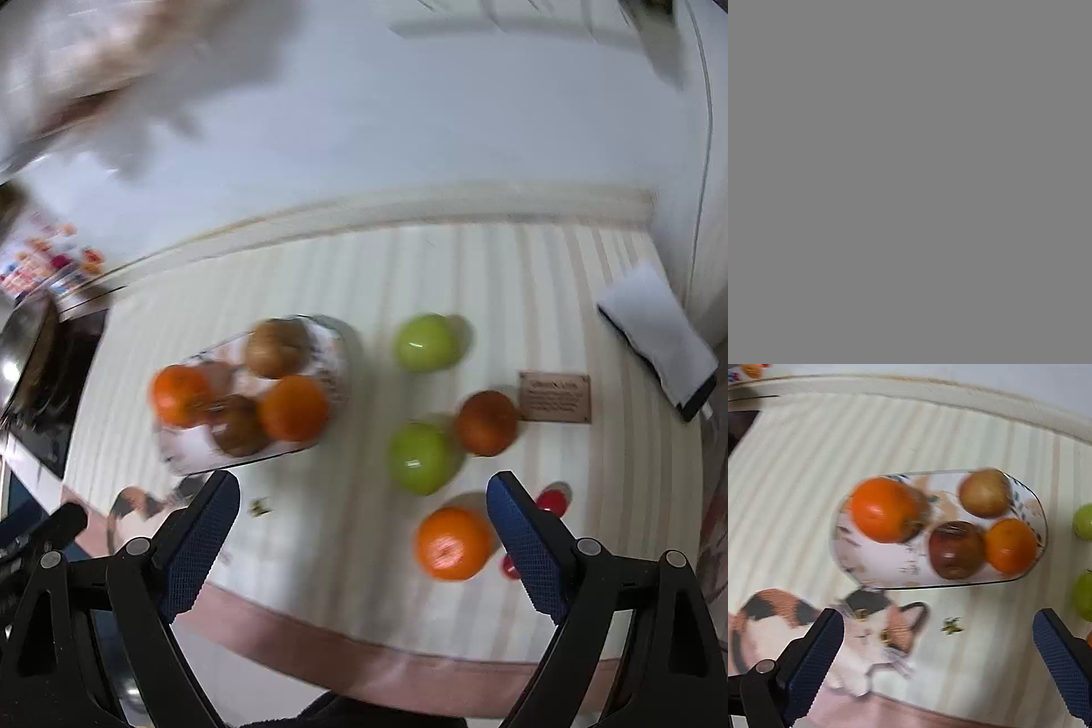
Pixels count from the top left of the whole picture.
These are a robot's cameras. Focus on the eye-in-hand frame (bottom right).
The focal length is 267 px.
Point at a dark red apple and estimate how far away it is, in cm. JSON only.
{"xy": [955, 550], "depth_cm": 27.4}
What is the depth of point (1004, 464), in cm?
40.1
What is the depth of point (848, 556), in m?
0.320
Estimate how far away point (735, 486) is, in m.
0.395
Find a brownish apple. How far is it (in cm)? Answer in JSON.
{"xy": [985, 493], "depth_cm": 30.5}
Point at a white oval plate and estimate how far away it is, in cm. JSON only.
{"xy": [865, 563], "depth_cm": 32.6}
